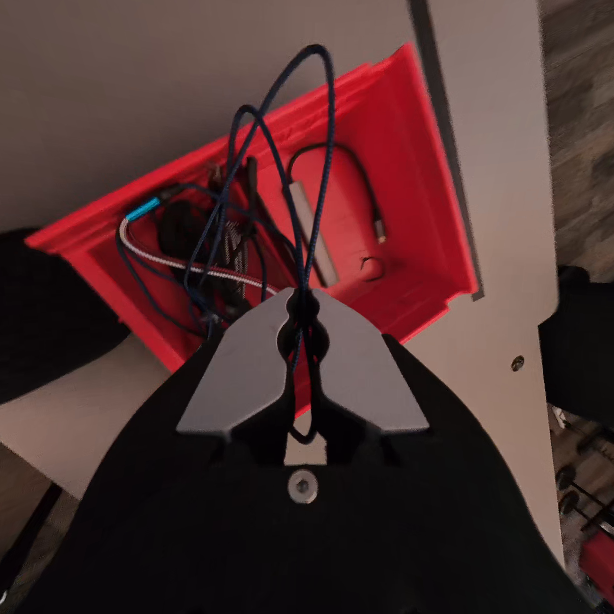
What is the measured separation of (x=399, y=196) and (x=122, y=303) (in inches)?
10.95

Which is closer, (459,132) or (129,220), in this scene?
(129,220)

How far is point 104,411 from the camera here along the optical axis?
27.9 centimetres

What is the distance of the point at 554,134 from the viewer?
4.129 feet

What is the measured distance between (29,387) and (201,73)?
32.6 cm

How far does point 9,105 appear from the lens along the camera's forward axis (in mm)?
201

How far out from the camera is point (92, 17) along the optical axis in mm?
202

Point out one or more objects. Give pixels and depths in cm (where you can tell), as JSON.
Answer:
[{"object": "blue plug", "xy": [143, 209], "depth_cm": 16.7}, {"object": "red bin", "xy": [428, 166], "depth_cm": 22.2}, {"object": "dark blue braided cable", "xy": [327, 133]}, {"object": "red-white braided cable", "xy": [199, 265]}]

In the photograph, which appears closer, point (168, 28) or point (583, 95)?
point (168, 28)

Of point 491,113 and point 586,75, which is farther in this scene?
point 586,75

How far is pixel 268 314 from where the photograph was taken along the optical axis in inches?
4.22

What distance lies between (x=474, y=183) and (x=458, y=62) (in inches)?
5.40

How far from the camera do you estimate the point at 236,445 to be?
2.37 inches

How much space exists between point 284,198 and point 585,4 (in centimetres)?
194.1

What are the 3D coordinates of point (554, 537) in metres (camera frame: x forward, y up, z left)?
(0.808, -0.722, -0.778)

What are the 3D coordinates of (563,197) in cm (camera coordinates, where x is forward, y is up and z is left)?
(138.2, 58.6, -137.5)

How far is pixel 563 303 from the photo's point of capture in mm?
565

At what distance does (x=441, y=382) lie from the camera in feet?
0.251
